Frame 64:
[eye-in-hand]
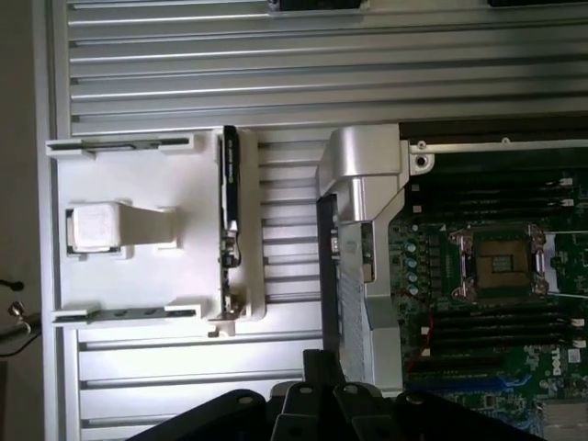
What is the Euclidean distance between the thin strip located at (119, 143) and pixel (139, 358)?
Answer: A straight line from the thin strip located at (119, 143) to pixel (139, 358) would be 21.9 centimetres long.
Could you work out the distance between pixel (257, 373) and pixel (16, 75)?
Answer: Straight-line distance, pixel (257, 373) to pixel (16, 75): 41.2 centimetres.
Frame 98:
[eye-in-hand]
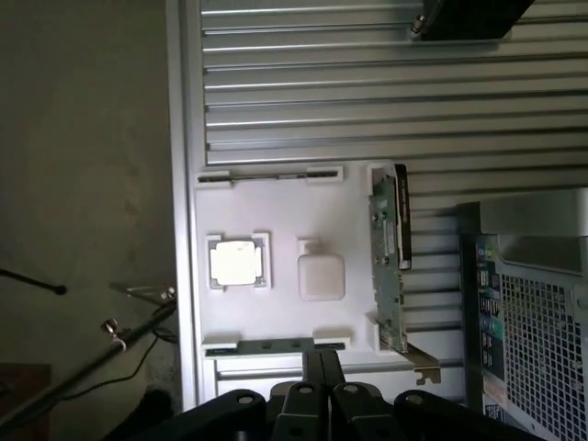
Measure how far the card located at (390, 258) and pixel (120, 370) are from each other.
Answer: The actual distance between the card located at (390, 258) and pixel (120, 370) is close to 122.2 centimetres.
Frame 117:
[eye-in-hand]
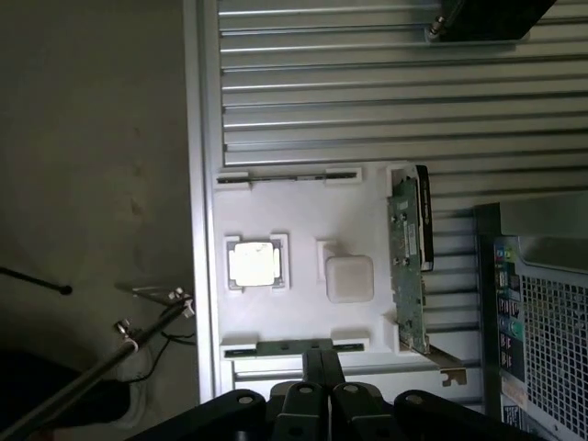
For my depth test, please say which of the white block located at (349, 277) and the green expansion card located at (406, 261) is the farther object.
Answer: Of the white block located at (349, 277) and the green expansion card located at (406, 261), the one sitting further away is the green expansion card.
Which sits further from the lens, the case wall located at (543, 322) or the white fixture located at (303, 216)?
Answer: Of the two, the white fixture located at (303, 216) and the case wall located at (543, 322), the farther is the white fixture.
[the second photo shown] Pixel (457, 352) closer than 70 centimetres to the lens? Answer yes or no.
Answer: Yes.
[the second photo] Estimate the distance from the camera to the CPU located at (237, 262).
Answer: The CPU located at (237, 262) has a depth from the camera of 35.5 centimetres.
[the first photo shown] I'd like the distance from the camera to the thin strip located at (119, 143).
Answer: Judging by eye, the thin strip located at (119, 143) is 35.1 centimetres from the camera.
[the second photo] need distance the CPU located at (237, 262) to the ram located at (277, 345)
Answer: The distance of the CPU located at (237, 262) from the ram located at (277, 345) is about 9.1 centimetres.
